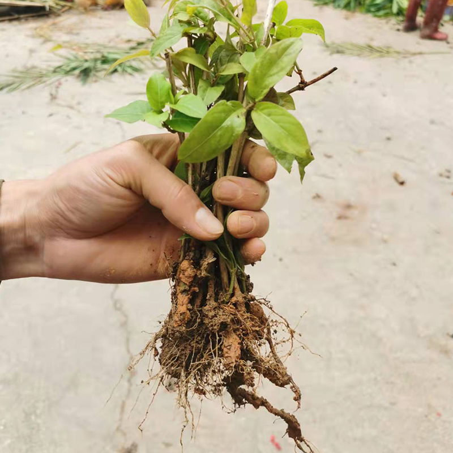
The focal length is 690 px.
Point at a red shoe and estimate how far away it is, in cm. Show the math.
Pixel: (434, 35)
Edges: (420, 33), (448, 37)
Apparent span = sqrt((448 - 420)^2 + (37 - 33)^2) = 28 px
True span ≈ 13.0 cm
Distance from the camera = focal length * true span / apparent span = 690 * 13.0 / 28 = 320.4 cm
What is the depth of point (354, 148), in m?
2.413
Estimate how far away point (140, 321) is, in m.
1.811
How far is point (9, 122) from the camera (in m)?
2.495
